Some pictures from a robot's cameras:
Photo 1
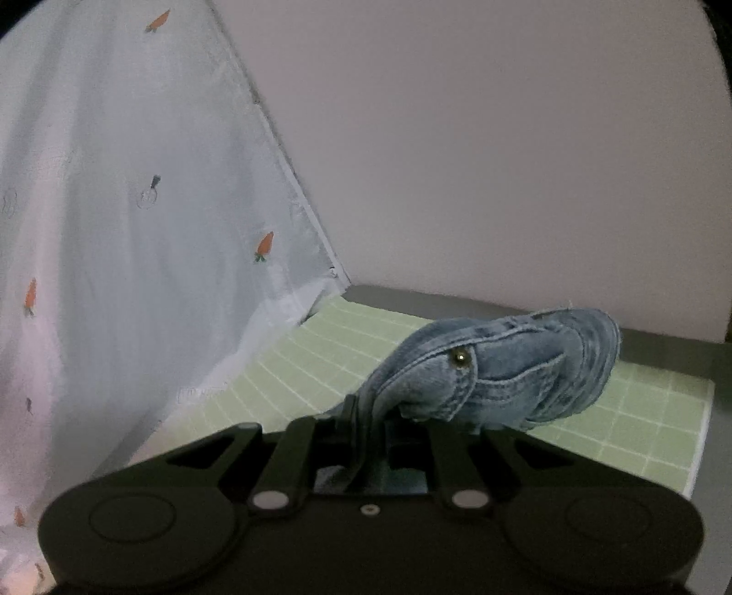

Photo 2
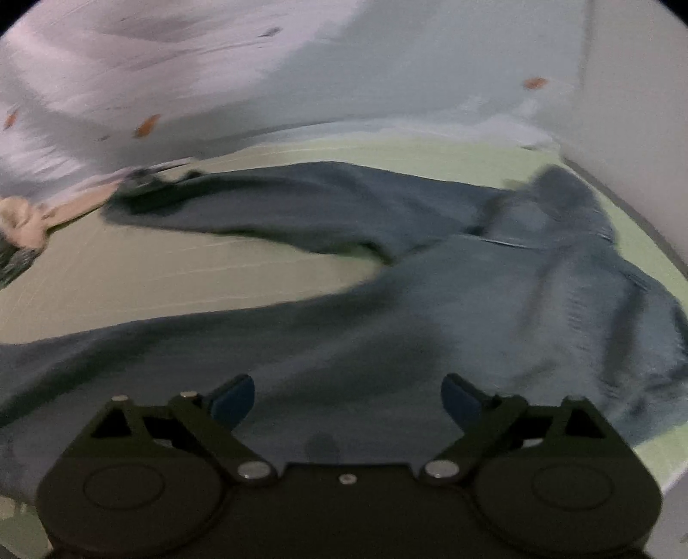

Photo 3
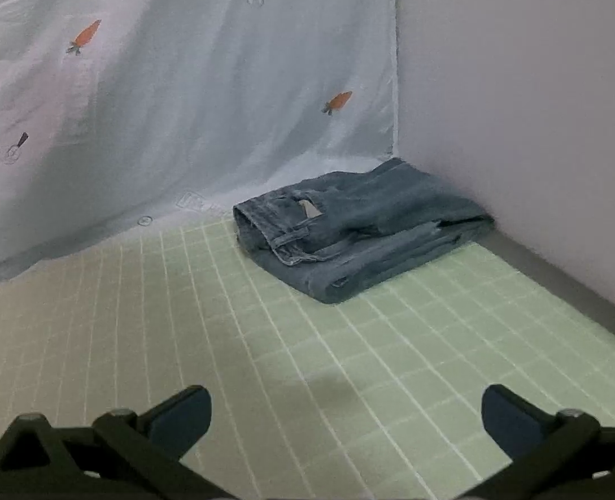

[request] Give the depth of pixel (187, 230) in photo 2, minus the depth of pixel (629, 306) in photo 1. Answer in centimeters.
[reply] 6.5 centimetres
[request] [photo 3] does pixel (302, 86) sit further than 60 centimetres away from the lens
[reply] yes
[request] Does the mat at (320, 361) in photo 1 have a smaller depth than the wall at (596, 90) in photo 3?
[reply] no
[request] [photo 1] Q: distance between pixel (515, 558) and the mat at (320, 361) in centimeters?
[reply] 50.3 centimetres
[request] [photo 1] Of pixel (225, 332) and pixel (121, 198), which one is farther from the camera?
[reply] pixel (225, 332)
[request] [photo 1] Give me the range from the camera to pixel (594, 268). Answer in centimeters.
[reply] 33.0 centimetres
